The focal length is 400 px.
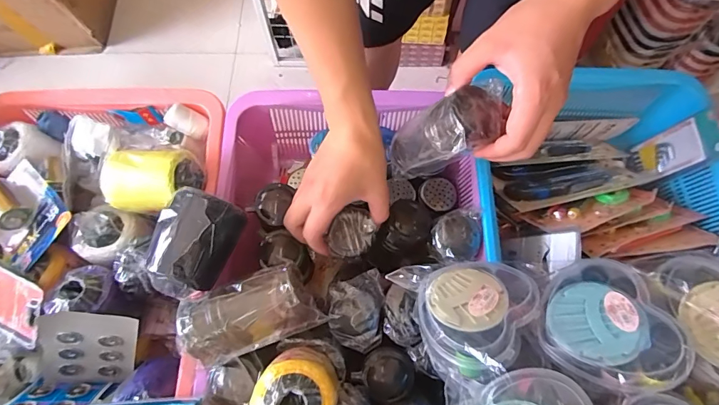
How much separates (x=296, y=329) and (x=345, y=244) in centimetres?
10.8

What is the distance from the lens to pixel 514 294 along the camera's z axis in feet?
1.09

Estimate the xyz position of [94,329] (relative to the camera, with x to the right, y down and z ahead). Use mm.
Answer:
(-270, 129, 407)

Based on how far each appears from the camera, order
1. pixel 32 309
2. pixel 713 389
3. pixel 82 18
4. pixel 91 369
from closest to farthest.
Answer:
pixel 713 389 → pixel 32 309 → pixel 91 369 → pixel 82 18

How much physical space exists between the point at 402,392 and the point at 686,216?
421mm

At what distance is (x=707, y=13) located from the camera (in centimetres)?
85.2

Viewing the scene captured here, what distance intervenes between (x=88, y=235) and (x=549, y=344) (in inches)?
18.69

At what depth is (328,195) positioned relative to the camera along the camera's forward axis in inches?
15.65

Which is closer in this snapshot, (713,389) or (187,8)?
(713,389)

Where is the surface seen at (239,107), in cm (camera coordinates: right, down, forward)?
(-15.0, -11.8, 49.6)

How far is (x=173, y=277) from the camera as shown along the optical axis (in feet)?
1.24

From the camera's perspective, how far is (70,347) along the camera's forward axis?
0.42m

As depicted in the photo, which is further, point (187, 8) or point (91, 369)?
point (187, 8)

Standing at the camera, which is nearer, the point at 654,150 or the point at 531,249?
the point at 531,249

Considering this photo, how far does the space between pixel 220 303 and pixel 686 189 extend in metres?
0.59

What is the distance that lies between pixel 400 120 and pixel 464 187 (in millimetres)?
130

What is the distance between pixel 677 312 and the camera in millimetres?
304

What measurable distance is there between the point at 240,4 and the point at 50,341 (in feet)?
3.68

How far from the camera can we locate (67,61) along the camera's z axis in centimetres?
121.5

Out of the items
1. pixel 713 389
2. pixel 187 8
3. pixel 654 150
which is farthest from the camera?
pixel 187 8

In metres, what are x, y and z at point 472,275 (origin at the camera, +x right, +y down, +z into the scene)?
(0.101, 0.065, 0.356)

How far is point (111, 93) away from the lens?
49.9 cm

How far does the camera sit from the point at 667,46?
97.2cm
